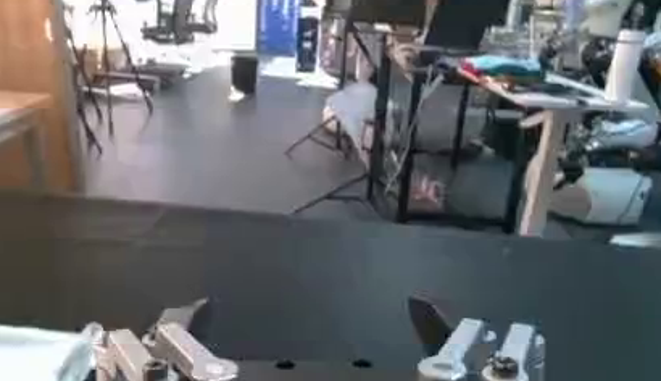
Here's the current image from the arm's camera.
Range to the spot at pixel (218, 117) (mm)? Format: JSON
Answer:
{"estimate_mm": 4584}
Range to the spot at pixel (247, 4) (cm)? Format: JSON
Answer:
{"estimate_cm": 704.0}
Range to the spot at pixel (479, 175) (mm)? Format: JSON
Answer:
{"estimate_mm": 3526}
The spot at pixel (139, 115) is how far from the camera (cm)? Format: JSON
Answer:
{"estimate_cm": 443.5}
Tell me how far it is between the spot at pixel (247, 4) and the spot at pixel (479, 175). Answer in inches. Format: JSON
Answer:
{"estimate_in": 186.0}
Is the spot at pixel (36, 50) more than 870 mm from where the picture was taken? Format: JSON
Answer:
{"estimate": true}
